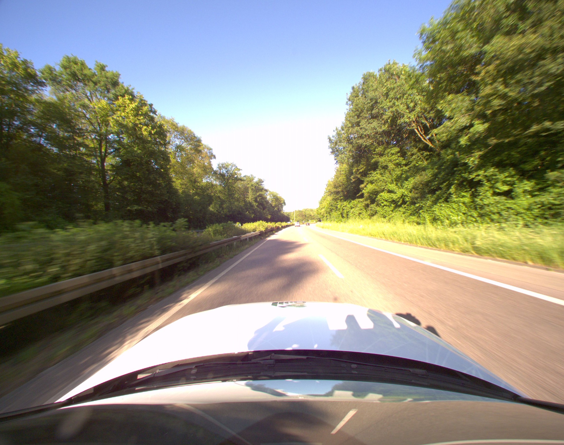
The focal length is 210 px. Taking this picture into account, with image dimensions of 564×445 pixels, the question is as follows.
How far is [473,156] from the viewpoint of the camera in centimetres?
1303

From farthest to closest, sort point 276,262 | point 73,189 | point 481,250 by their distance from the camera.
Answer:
point 73,189
point 481,250
point 276,262

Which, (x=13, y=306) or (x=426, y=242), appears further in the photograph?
(x=426, y=242)

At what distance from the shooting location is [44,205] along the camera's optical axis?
70.1 ft

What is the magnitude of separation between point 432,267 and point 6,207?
26.1 meters

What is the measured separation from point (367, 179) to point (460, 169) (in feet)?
52.8

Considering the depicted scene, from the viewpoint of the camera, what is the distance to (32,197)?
62.3 feet

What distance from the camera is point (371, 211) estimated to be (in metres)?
32.4

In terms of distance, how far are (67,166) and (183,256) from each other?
2687cm

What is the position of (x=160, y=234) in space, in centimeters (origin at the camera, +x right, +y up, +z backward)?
(-302, -31, -507)

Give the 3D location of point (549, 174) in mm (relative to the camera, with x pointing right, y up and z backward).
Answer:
(11833, 2072, -9455)

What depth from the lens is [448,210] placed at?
15475mm

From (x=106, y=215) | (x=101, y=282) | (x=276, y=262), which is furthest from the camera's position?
(x=106, y=215)

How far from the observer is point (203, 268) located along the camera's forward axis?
22.5 feet

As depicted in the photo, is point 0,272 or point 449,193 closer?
point 0,272

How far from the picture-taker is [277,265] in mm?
7587

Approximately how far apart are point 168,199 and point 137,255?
1234 inches

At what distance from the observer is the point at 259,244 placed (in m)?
15.4

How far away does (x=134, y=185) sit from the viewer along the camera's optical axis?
2581cm

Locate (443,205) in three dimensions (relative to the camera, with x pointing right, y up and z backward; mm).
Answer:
(11862, 1207, -15862)

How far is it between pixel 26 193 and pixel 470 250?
3375cm

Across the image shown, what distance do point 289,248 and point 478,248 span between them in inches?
352

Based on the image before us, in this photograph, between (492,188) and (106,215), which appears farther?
(106,215)
